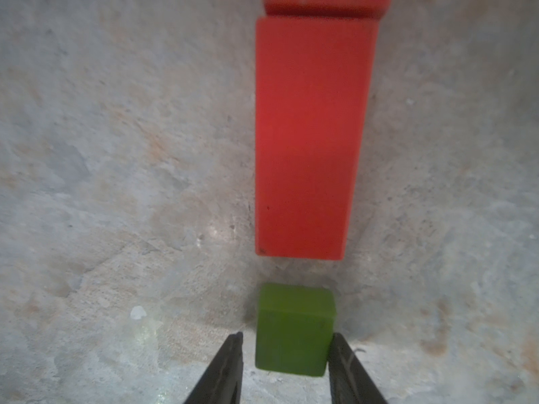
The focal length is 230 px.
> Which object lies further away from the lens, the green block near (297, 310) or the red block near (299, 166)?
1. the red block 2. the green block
2
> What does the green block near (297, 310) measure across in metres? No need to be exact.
0.03 metres
